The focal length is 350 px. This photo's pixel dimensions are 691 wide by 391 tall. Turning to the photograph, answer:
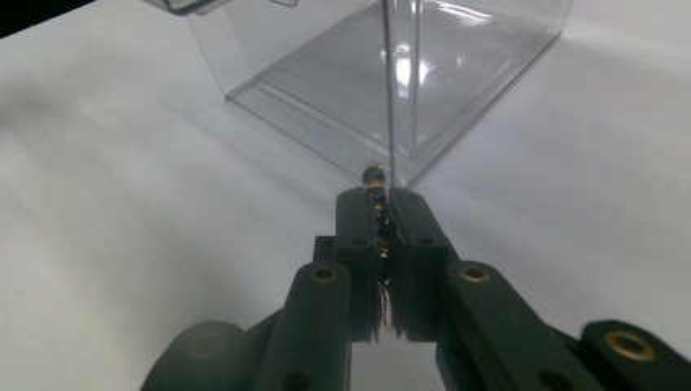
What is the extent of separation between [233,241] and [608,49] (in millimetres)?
260

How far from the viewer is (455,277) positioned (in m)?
0.07

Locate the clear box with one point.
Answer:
[408,74]

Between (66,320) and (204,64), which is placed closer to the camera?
(66,320)

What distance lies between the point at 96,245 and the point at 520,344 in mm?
209

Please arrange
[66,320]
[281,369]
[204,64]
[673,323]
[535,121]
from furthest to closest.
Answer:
[204,64] → [535,121] → [66,320] → [673,323] → [281,369]

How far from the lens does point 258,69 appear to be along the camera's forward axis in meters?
0.27

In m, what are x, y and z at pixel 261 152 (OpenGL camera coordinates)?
(-0.050, 0.027, -0.214)

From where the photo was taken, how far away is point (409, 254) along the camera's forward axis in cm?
7.7

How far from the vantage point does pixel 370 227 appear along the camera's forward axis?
8.5 cm

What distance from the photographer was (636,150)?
17.6 cm

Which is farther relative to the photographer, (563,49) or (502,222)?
(563,49)

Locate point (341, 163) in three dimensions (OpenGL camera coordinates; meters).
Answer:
(-0.001, 0.018, -0.198)

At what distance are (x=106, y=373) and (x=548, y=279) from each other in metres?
0.19

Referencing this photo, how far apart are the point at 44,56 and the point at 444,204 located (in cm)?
40.1

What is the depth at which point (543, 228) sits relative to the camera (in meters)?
0.16

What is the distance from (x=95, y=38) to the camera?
1.144ft

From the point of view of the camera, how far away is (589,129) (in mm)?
188
